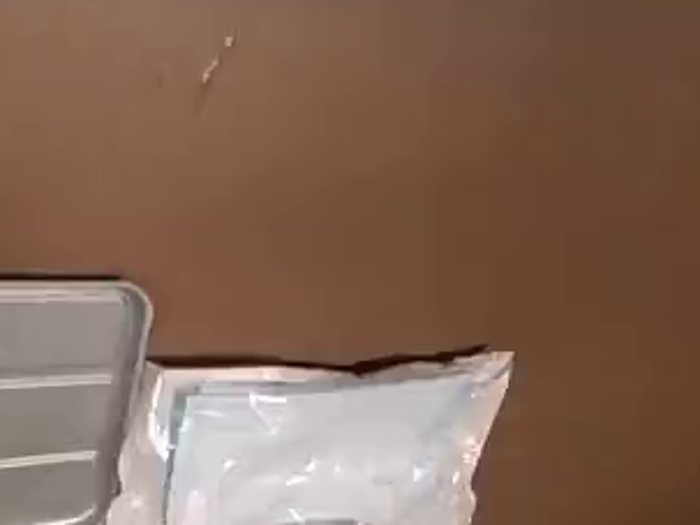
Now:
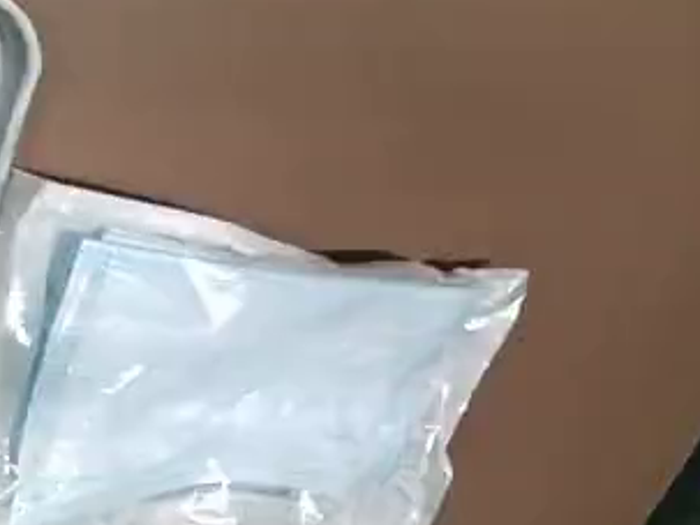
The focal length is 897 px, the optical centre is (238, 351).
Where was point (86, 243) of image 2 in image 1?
[189, 397]
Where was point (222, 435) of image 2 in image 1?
[295, 493]
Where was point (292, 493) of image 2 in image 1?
[354, 523]
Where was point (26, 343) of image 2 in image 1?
[162, 455]
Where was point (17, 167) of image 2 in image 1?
[148, 359]
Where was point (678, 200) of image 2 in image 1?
[655, 268]
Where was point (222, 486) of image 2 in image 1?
[300, 524]
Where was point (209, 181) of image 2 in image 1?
[264, 339]
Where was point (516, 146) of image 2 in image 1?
[490, 269]
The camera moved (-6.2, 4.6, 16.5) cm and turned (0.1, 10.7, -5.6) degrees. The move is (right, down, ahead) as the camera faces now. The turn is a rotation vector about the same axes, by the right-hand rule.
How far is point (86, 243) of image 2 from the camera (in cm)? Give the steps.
In image 1: (189, 397)
Lens distortion: small
Corrected for the turn = (189, 397) rotated by (-0.1, -10.7, 5.6) degrees = (13, 386)
Disparity in y = 386 − 243 = 143 px
Pixels from centre = 386 − 351 = 35 px
Depth = (focal length × move down − pixels from centre × move ahead) ÷ disparity = (897 × 4.6 − 35 × 16.5) ÷ 143 = (4126.2 − 577.5) ÷ 143 = 3548.7 ÷ 143 = 24.8 cm
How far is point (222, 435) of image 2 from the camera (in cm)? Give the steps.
In image 1: (295, 493)
Lens distortion: small
Corrected for the turn = (295, 493) rotated by (-0.1, -10.7, 5.6) degrees = (113, 492)
Disparity in x = 113 − 222 = -109 px
Pixels from centre = 113 − 238 = -125 px
Depth = (focal length × move right − pixels from centre × move ahead) ÷ disparity = (897 × (-6.2) − (-125) × 16.5) ÷ (-109) = (-5561.4 − (-2062.5)) ÷ (-109) = -3498.9 ÷ (-109) = 32.1 cm
